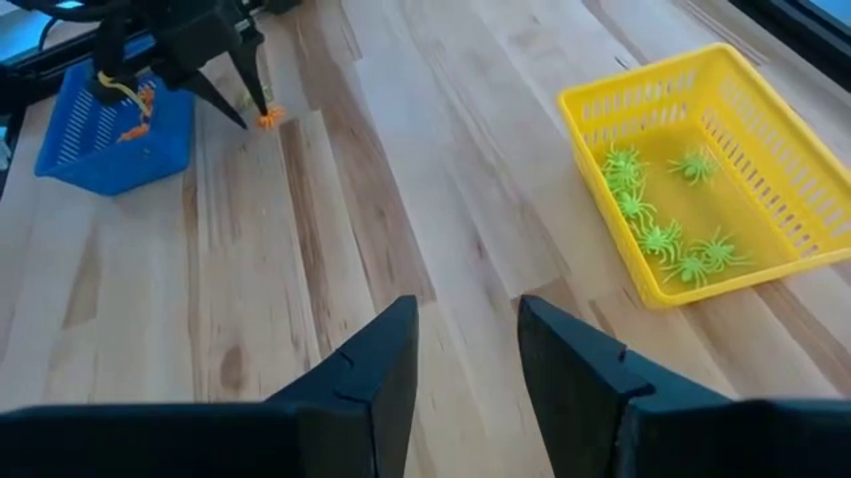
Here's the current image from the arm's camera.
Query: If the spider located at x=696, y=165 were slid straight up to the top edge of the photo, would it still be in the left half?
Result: No.
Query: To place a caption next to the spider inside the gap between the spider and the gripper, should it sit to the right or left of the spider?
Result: Left.
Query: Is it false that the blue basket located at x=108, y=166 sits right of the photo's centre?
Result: Yes.
